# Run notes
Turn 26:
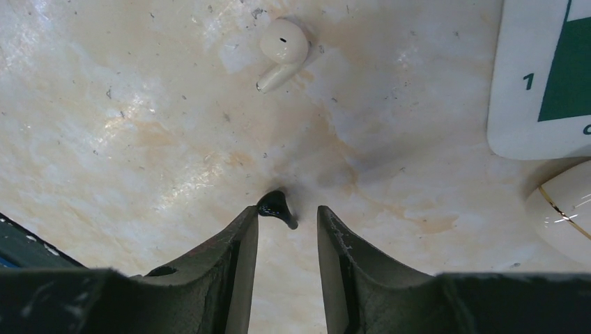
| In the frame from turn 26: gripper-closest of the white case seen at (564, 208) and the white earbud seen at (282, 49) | white earbud |
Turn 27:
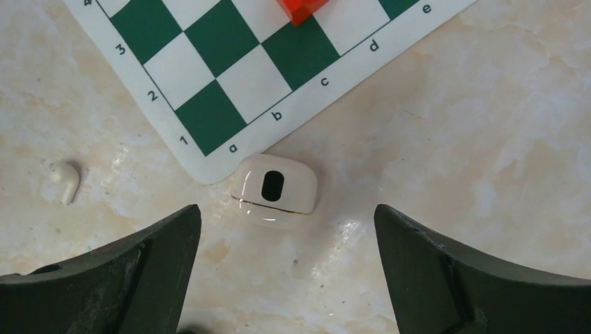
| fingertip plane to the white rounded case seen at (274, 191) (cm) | 2.8 |
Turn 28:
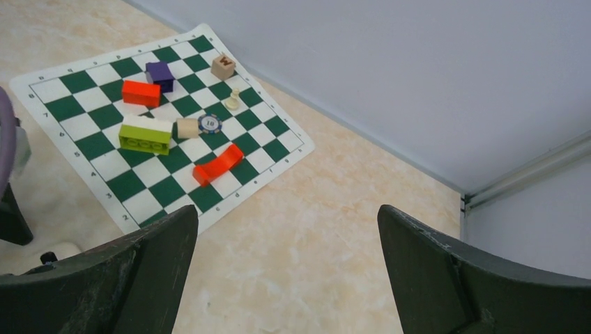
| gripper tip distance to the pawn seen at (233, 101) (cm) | 41.2 |
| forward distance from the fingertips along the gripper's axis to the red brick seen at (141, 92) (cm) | 29.8 |
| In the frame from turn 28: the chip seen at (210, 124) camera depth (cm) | 49.2 |
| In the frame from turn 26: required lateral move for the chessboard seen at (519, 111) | right |
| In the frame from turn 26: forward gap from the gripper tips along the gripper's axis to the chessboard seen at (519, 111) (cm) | 1.4 |
